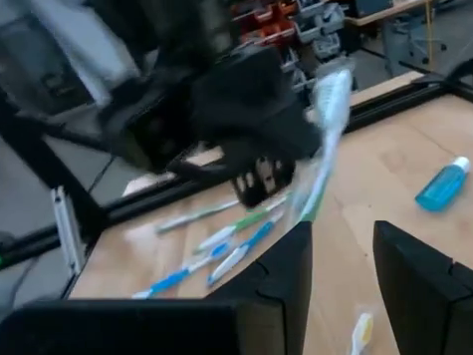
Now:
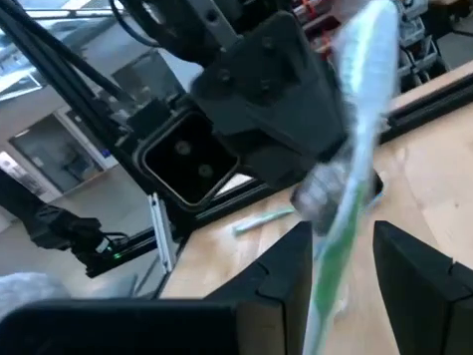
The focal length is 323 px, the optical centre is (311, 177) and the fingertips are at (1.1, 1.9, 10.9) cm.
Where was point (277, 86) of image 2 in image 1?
[259, 97]
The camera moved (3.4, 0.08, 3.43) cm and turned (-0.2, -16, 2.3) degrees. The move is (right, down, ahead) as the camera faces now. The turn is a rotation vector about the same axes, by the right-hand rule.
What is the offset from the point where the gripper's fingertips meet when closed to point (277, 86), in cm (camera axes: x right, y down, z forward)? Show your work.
Match in image 1: (259, 97)
Lens distortion: small
Corrected for the turn = (259, 97) rotated by (0.2, 16, -2.3) degrees = (347, 97)
Shift in x = 347 - 277 = 70 px
Pixels from centre = 347 - 311 = 36 px
Depth = (focal length * move right - pixels from centre * move ahead) / shift = (323 * 3.4 - 36 * 3.43) / 70 = (1098.2 - 123.48) / 70 = 974.72 / 70 = 13.9 cm
Right of the camera = (x - centre x) * depth / focal length = (277 - 311) * 13.9 / 323 = -1.5 cm
Down from the camera = (y - centre y) * depth / focal length = (86 - 177) * 13.9 / 323 = -3.9 cm
Offset = (right, down, depth) - fingertips = (-1.5, -3.9, 13.9) - (1.1, 1.9, 10.9) = (-2.6, -5.8, 3.0) cm
Is that point where the fingertips would close? no
